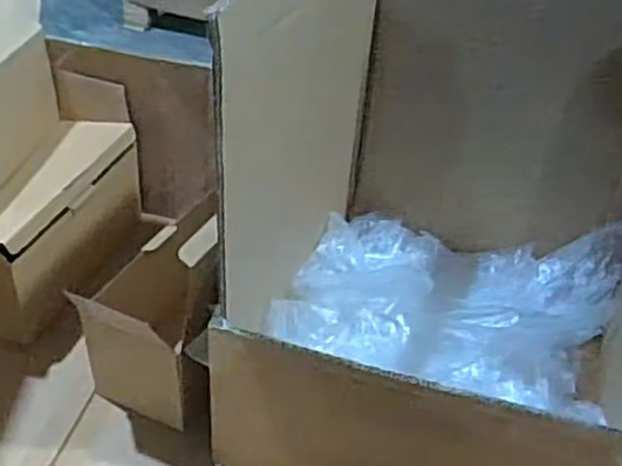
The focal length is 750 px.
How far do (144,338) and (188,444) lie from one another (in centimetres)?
10.2

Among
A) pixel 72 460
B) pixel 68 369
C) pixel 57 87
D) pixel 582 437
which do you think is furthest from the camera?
pixel 57 87

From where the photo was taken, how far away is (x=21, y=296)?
0.62 meters

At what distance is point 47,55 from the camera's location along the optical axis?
75.4 centimetres

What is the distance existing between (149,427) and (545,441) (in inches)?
12.33

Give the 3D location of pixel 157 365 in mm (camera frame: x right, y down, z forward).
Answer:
(-116, 102, 565)

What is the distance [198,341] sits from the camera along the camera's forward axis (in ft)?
1.65

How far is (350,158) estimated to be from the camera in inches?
28.35

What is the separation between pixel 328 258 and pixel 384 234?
9.6cm

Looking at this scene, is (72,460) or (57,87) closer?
(72,460)

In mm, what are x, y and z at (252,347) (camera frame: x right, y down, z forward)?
(-38, 77, 492)

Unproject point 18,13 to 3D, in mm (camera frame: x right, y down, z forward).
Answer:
(-265, -197, 712)

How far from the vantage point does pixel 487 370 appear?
57.6 centimetres

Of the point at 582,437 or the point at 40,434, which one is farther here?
the point at 40,434

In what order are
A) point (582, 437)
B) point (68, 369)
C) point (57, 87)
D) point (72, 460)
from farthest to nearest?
point (57, 87)
point (68, 369)
point (72, 460)
point (582, 437)

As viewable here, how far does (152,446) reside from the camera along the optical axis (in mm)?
589

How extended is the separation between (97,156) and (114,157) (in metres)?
0.02

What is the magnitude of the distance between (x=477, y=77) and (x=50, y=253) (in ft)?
1.33

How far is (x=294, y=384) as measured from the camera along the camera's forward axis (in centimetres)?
49.5

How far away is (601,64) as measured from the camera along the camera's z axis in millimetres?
624

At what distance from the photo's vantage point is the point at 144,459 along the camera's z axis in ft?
1.90

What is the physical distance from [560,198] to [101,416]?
1.460ft
